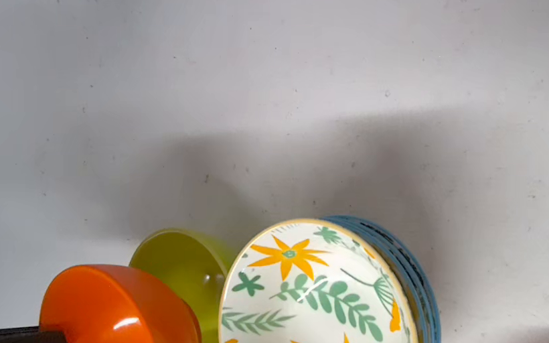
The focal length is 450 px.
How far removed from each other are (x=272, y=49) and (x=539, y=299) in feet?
0.819

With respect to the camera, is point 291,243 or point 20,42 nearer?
point 291,243

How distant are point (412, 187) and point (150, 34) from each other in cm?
26.8

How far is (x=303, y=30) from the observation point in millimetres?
347

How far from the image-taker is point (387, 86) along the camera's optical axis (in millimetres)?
306

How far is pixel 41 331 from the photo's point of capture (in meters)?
0.296

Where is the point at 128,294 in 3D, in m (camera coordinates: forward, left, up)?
(0.266, 0.081, -0.066)

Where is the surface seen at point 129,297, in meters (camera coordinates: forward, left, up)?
(0.264, 0.080, -0.068)

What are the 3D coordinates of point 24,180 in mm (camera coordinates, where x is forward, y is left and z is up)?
(542, 260, -15)

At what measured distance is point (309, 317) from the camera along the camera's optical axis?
0.277 meters

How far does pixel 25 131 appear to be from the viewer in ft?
1.779

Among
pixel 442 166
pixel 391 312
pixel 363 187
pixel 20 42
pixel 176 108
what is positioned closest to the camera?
pixel 391 312

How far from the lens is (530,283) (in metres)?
0.242

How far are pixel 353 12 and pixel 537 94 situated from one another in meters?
0.134

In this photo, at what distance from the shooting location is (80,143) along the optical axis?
0.490 metres

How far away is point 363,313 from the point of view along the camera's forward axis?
256 millimetres

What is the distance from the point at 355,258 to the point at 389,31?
0.146 metres

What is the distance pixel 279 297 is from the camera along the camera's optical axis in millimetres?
277

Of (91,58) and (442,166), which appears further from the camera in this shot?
(91,58)

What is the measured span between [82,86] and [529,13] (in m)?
0.400

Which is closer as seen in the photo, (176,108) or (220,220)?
(220,220)

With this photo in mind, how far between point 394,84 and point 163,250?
20.7 cm

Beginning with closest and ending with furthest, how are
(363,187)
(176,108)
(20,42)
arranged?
(363,187) < (176,108) < (20,42)
